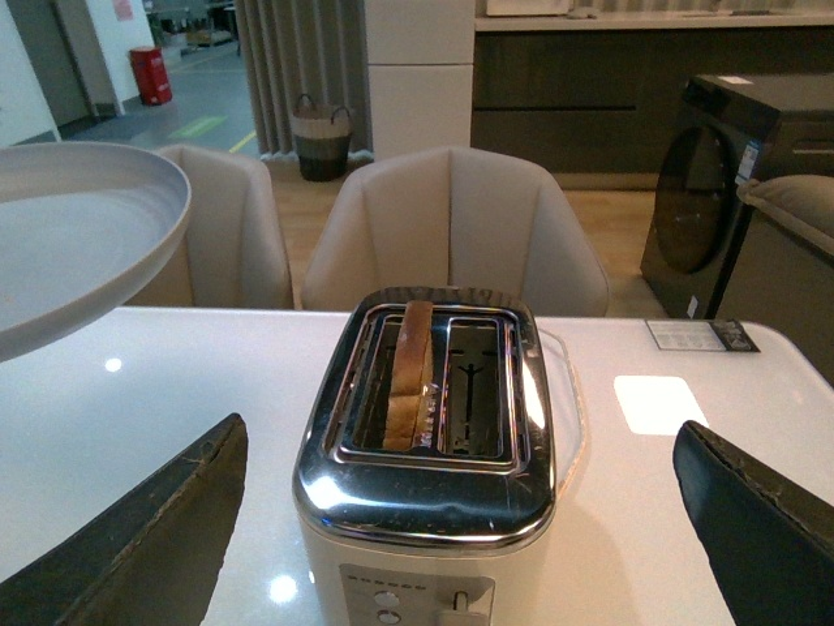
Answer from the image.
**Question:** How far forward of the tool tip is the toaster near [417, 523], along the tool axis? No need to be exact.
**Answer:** 11 centimetres

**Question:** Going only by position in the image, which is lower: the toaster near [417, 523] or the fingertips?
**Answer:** the toaster near [417, 523]

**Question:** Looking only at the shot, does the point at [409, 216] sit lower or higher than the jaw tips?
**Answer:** higher

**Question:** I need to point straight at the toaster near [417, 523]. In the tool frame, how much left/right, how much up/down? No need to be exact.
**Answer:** left by 1 centimetre / down by 16 centimetres

